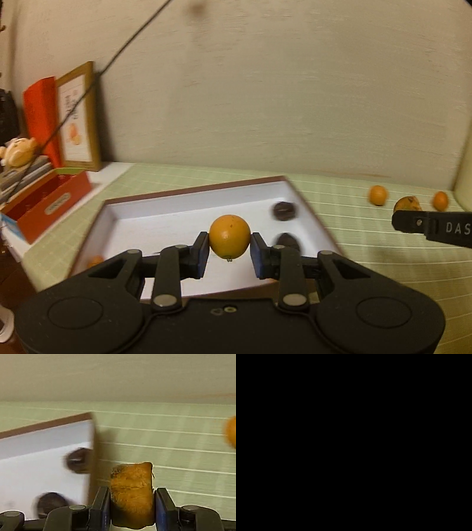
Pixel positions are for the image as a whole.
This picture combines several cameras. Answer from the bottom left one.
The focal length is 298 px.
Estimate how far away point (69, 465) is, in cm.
35.7
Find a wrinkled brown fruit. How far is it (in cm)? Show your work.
Pixel: (132, 493)
Edge pixels: (129, 464), (135, 529)
Size in pixels = √((135 − 129)² + (529 − 464)²) = 65 px
Real size ≈ 2.7 cm
Distance from the camera = focal length × real size / size in pixels = 298 × 2.7 / 65 = 12.4 cm
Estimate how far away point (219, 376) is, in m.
0.428
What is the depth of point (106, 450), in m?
0.396
